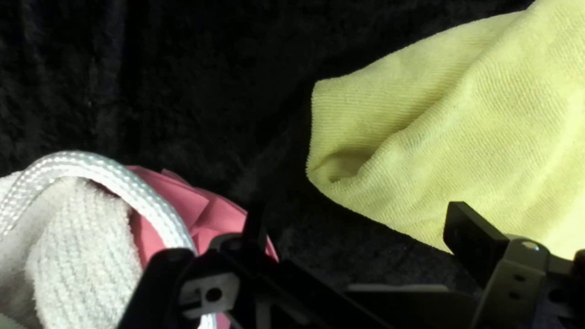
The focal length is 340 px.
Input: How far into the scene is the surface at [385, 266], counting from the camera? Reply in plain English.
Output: Depth: 0.229 m.
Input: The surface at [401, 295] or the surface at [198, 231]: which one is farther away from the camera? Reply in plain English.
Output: the surface at [198, 231]
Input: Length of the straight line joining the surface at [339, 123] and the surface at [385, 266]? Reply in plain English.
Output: approx 0.109 m
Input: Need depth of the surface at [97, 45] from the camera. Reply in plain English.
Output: Roughly 0.211 m.
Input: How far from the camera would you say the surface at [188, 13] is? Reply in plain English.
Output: The surface at [188, 13] sits about 0.207 m away.
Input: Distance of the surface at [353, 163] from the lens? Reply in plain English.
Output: The surface at [353, 163] sits about 0.194 m away.
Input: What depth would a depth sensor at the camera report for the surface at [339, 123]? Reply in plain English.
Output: I'd say 0.187 m.
